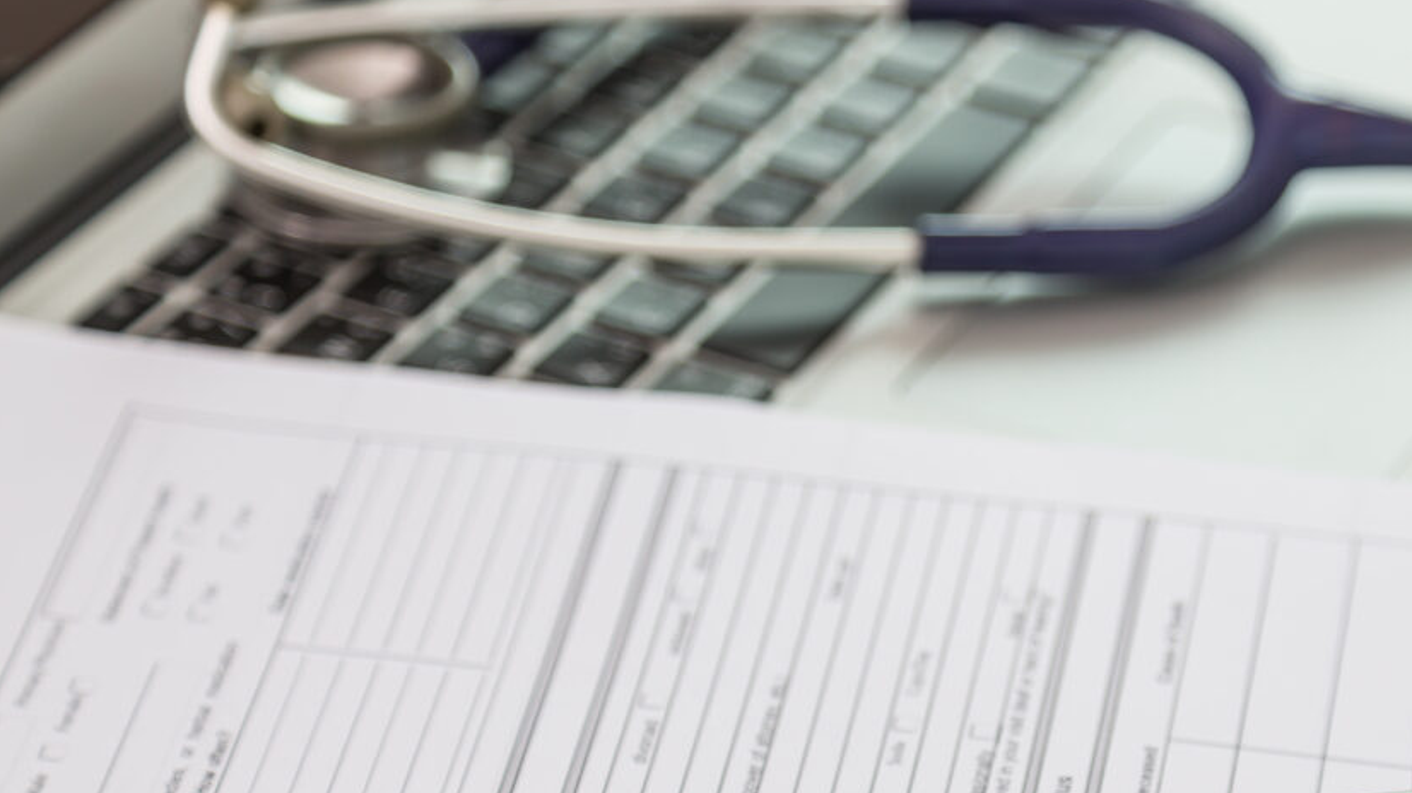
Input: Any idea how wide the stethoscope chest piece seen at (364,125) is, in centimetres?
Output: 4.9
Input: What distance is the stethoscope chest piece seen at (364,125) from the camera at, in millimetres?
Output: 586
